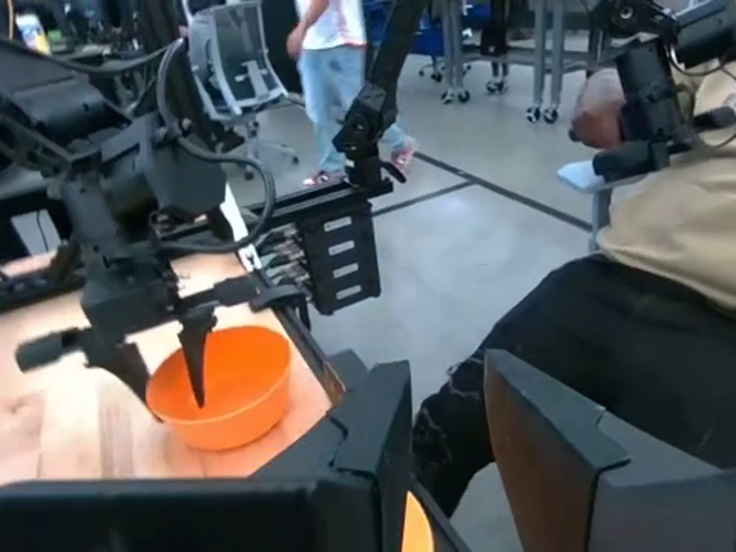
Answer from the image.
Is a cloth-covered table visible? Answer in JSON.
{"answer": false}
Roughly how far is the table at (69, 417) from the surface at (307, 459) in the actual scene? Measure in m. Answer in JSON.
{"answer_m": 0.525}
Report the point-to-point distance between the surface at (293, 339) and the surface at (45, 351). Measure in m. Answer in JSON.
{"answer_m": 0.237}
